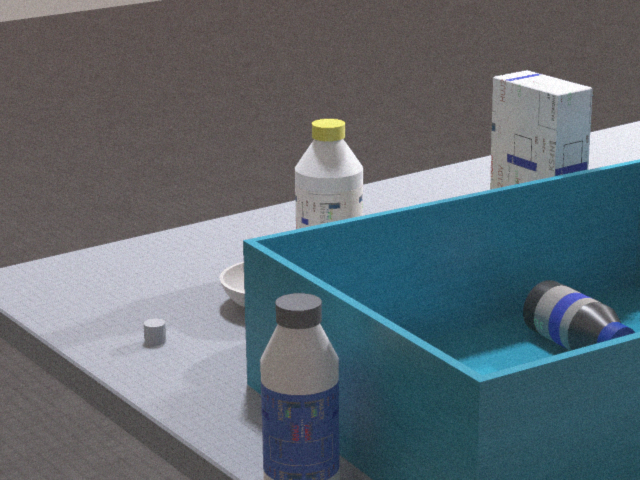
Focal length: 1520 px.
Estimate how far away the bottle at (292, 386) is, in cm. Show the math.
Physical size ≈ 5.1 cm
Endpoints: (261, 387), (338, 386)
Size in pixels = √((338 − 261)² + (387 − 386)²) = 77 px
Depth = focal length × physical size ÷ size in pixels = 1520 × 5.1 ÷ 77 = 100.7 cm
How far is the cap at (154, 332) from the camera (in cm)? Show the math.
Physical size ≈ 2.2 cm
Endpoints: (154, 319), (154, 345)
Size in pixels = 345 − 319 = 26 px
Depth = focal length × physical size ÷ size in pixels = 1520 × 2.2 ÷ 26 = 128.6 cm
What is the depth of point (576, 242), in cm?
132.0
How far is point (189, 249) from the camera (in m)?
1.485
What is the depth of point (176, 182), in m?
3.819
